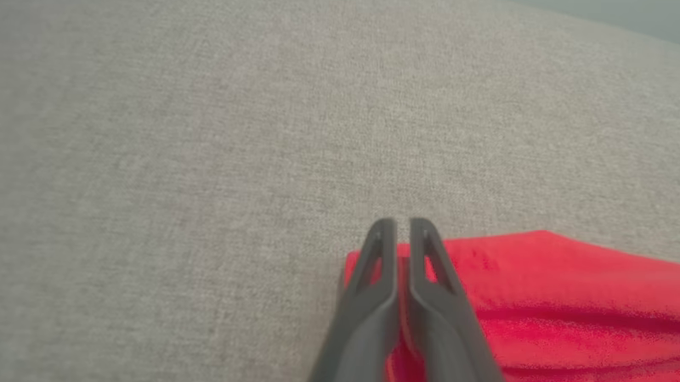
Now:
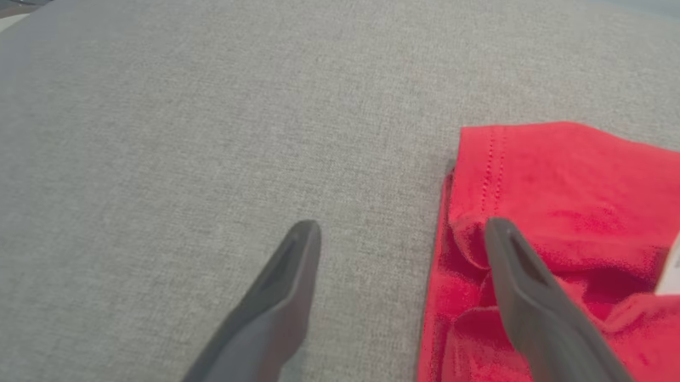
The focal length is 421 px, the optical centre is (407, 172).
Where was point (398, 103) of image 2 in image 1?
[254, 247]
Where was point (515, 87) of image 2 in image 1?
[441, 185]
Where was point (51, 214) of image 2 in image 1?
out of view
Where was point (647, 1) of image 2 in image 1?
out of view
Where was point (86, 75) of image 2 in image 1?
out of view
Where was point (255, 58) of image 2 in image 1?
[5, 170]
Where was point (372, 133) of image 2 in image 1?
[202, 330]
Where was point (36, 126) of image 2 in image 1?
out of view
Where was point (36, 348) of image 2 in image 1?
out of view
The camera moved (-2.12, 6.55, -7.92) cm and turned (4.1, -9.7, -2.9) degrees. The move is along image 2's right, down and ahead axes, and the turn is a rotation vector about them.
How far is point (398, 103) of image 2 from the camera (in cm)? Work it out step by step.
Same point in image 1: (254, 247)
Lens distortion: small
Without the rotation = (254, 247) rotated by (-4.1, 9.7, 2.9) degrees = (325, 268)
Parallax in y = 268 − 103 = 165 px
Pixels from centre = 268 − 172 = 96 px
Depth = (focal length × move down − pixels from centre × move ahead) / parallax = (421 × 6.55 − 96 × (-7.92)) / 165 = (2757.55 − (-760.32)) / 165 = 3517.87 / 165 = 21.3 cm
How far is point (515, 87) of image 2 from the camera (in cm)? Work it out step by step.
Same point in image 1: (441, 185)
Lens distortion: small
Without the rotation = (441, 185) rotated by (-4.1, 9.7, 2.9) degrees = (513, 220)
Parallax in y = 220 − 87 = 133 px
Pixels from centre = 220 − 172 = 48 px
Depth = (focal length × move down − pixels from centre × move ahead) / parallax = (421 × 6.55 − 48 × (-7.92)) / 133 = (2757.55 − (-380.16)) / 133 = 3137.71 / 133 = 23.6 cm
